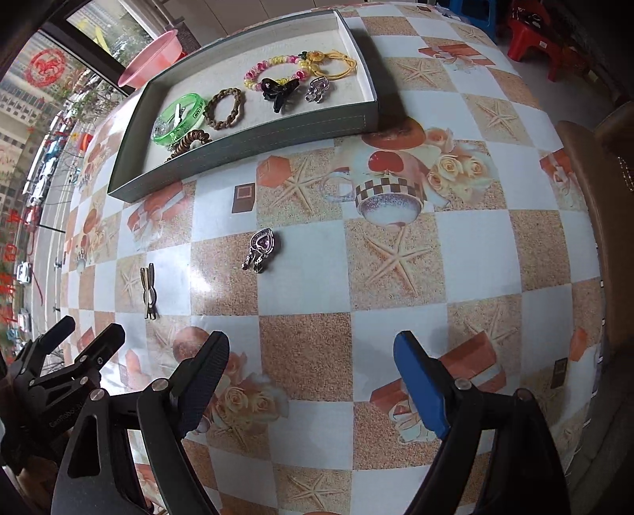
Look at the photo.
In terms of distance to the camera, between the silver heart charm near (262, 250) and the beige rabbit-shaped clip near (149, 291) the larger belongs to the beige rabbit-shaped clip.
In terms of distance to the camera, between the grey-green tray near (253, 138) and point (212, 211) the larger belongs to point (212, 211).
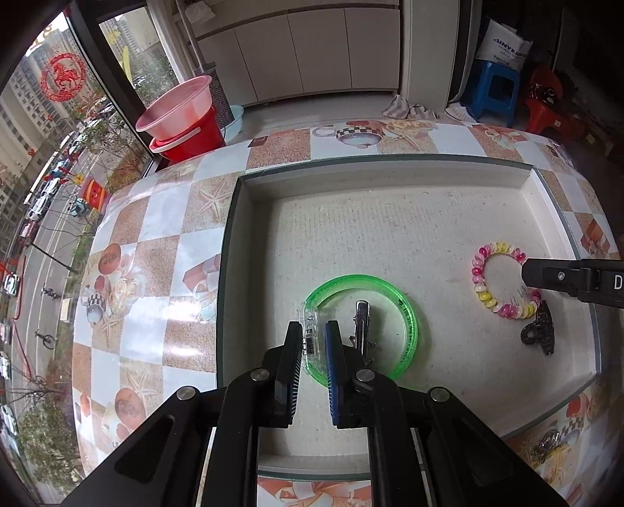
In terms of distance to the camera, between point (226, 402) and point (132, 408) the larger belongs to point (132, 408).
